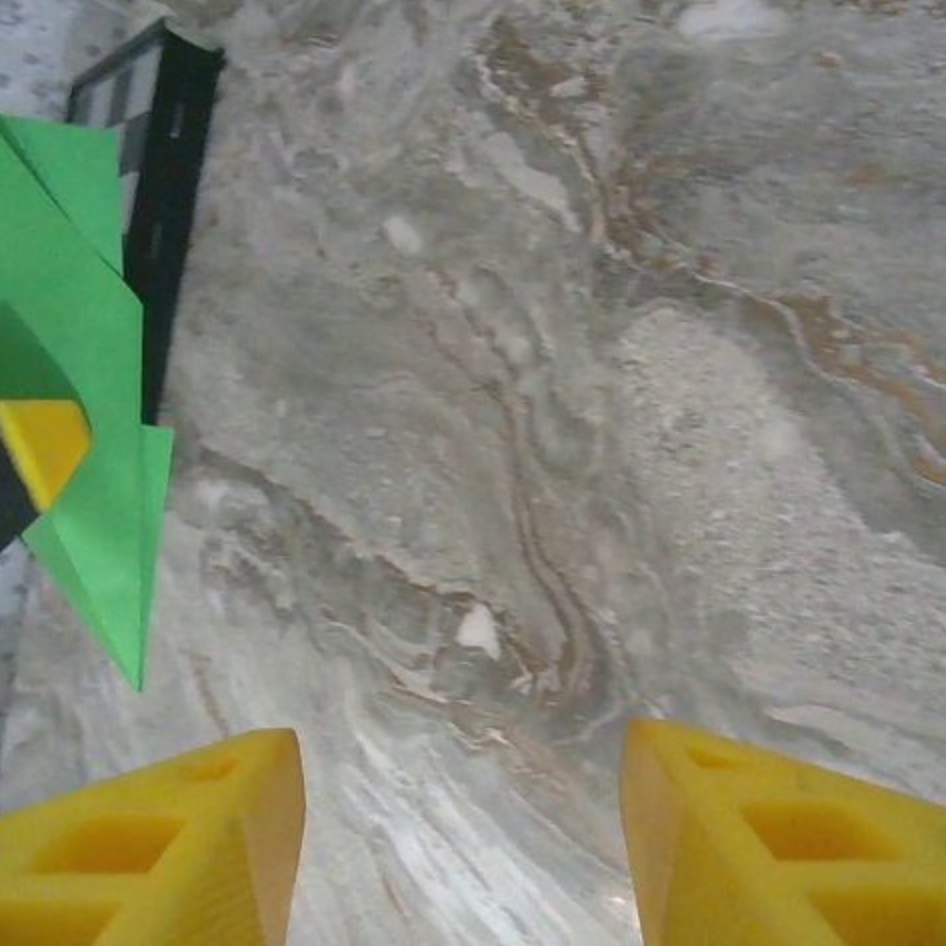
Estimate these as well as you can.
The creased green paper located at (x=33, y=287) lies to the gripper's left.
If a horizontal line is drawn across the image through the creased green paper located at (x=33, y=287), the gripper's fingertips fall below it.
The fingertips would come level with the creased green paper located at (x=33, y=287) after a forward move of 18.3cm.
